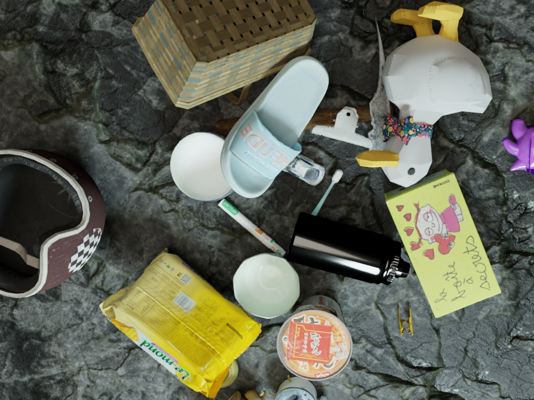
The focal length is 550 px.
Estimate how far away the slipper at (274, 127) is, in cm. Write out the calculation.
Opposite edges: (325, 70), (228, 185)
True size across the view ≈ 23.5 cm
Size in pixels = √((325 − 228)² + (185 − 70)²) = 150 px
Distance from the camera = focal length × true size / size in pixels = 550 × 23.5 / 150 = 86.2 cm
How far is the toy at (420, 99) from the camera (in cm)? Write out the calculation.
Opposite edges: (453, 3), (408, 187)
True size across the view ≈ 28.9 cm
Size in pixels = √((453 − 408)² + (187 − 3)²) = 189 px
Distance from the camera = focal length × true size / size in pixels = 550 × 28.9 / 189 = 84.1 cm
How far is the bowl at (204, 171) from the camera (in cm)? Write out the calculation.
Opposite edges: (201, 132), (201, 201)
True size across the view ≈ 11.8 cm
Size in pixels = 201 − 132 = 69 px
Distance from the camera = focal length × true size / size in pixels = 550 × 11.8 / 69 = 94.1 cm
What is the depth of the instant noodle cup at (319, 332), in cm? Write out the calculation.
Opposite edges: (314, 295), (314, 380)
True size across the view ≈ 14.7 cm
Size in pixels = 380 − 295 = 85 px
Distance from the camera = focal length × true size / size in pixels = 550 × 14.7 / 85 = 95.1 cm
